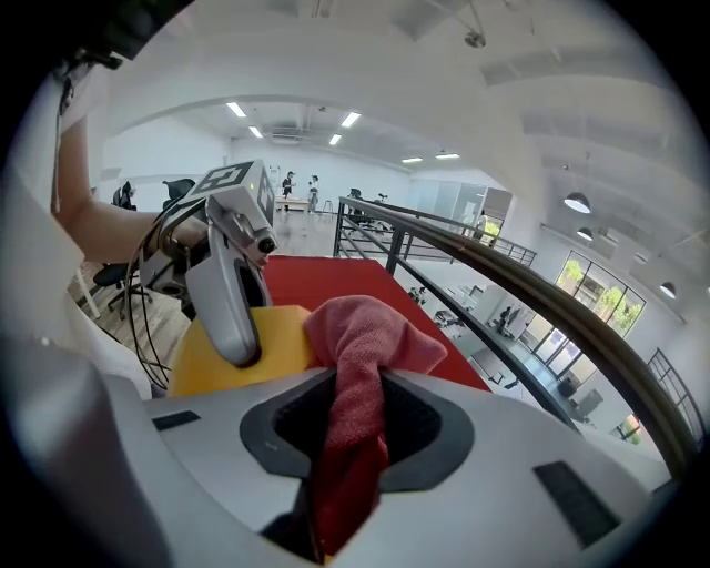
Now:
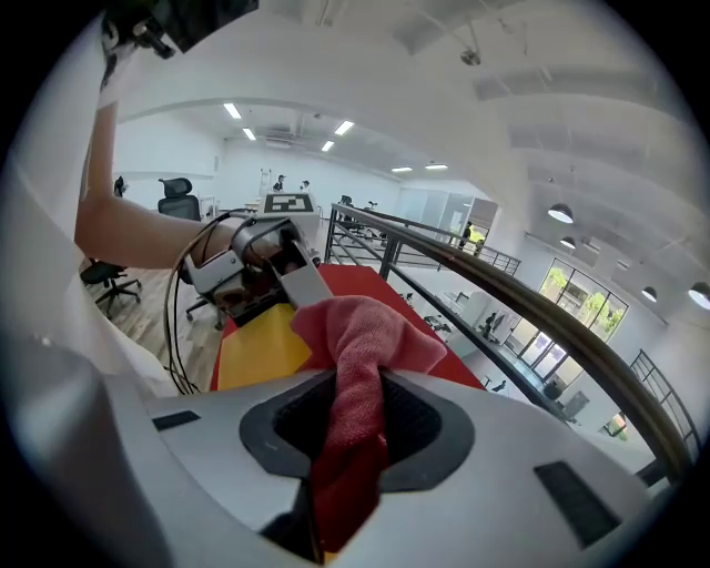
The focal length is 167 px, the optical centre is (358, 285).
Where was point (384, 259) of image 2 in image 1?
[390, 252]
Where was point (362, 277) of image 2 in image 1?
[367, 272]
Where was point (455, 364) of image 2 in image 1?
[458, 364]
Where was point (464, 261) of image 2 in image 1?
[476, 252]
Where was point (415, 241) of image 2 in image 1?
[425, 232]
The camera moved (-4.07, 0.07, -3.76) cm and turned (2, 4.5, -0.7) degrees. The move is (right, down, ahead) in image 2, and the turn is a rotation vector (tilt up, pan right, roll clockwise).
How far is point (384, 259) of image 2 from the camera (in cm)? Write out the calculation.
In image 1: (390, 252)
Lens distortion: small
Corrected for the turn = (390, 252) rotated by (-2, -4.5, 0.7) degrees = (377, 259)
Shift in x = 377 - 384 = -7 px, too small to triangulate
Depth ~ 99.7 cm
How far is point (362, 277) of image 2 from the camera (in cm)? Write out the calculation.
In image 1: (367, 272)
Lens distortion: small
Corrected for the turn = (367, 272) rotated by (-2, -4.5, 0.7) degrees = (354, 278)
Shift in x = 354 - 362 = -8 px, too small to triangulate
Depth ~ 76.6 cm
